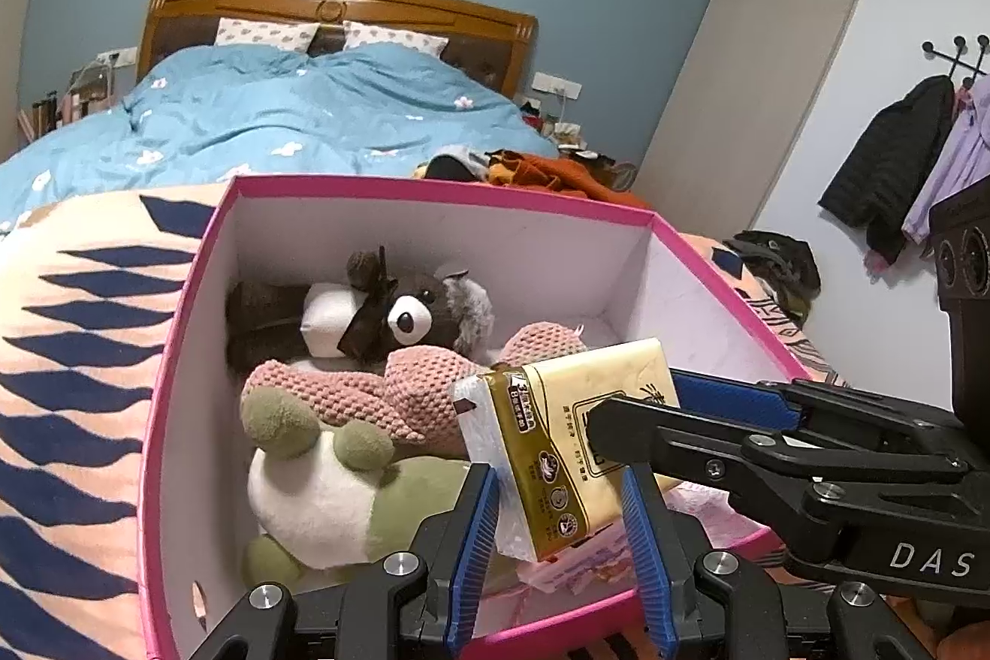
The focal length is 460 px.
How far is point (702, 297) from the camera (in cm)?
30.0
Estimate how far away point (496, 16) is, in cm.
159.6
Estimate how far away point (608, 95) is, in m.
2.077
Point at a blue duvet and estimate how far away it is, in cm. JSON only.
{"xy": [215, 112], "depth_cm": 81.4}
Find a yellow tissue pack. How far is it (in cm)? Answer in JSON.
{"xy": [520, 417], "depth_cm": 12.1}
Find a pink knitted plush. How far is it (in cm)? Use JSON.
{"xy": [408, 400], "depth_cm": 20.0}
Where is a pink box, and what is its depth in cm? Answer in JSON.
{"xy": [617, 272], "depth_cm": 36.0}
